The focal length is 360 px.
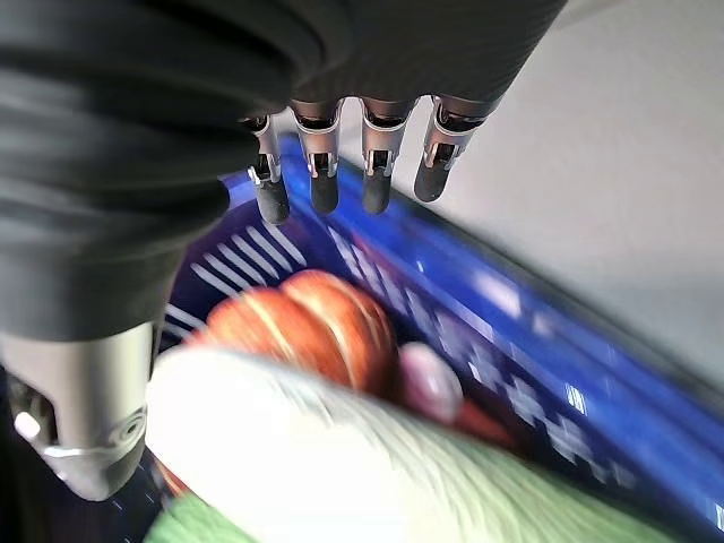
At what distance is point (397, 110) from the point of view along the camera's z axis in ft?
0.378

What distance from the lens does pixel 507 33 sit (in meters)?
0.064

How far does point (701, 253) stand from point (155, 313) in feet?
0.842

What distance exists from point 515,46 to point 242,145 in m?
0.054

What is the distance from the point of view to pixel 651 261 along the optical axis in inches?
7.88

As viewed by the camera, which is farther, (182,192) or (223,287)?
(223,287)

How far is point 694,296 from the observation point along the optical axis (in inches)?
7.54

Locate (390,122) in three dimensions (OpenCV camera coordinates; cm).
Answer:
(1.7, -5.9, 12.9)

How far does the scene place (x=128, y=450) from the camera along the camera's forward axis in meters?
0.067

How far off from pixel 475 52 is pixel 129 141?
0.064 m

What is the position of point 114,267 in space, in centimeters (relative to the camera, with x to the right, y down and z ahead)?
(-3.0, -0.3, 4.8)

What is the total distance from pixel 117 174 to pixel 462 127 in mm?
106

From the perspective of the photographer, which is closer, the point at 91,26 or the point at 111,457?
the point at 91,26

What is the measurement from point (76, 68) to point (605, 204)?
0.820 ft

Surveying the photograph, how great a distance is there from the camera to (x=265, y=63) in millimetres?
52

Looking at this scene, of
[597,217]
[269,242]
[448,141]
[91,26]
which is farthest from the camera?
[269,242]

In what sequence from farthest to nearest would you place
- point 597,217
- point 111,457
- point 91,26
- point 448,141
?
point 597,217 > point 448,141 > point 111,457 > point 91,26

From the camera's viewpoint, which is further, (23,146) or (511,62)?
(511,62)

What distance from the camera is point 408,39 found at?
0.063 metres

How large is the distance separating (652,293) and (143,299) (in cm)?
24.7

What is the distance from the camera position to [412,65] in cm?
7.1

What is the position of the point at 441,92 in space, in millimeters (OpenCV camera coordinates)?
(23, -45, 83)

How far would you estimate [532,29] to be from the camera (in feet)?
0.209
